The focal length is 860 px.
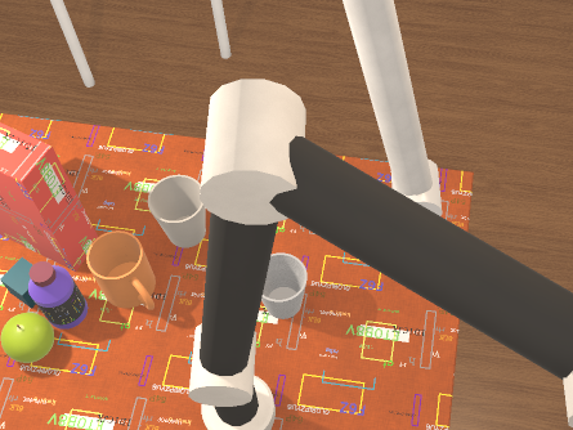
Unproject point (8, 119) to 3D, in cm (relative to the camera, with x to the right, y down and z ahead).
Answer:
(-43.5, -15.0, 139.0)

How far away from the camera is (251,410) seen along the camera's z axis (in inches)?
41.52

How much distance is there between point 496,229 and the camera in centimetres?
209.9

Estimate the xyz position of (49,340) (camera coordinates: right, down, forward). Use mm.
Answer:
(-310, 165, 1149)

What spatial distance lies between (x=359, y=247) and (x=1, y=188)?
66.5 centimetres

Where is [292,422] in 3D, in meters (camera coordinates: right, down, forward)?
(0.008, 0.269, 1.107)

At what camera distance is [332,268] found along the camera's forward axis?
1.219m

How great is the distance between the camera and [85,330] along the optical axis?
119.4cm

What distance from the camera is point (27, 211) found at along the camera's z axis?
3.691ft

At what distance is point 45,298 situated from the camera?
1.123m

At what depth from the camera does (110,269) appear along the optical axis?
4.036ft

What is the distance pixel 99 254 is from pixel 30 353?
0.157m

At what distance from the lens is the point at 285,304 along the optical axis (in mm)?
1124

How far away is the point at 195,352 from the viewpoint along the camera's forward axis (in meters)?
0.955
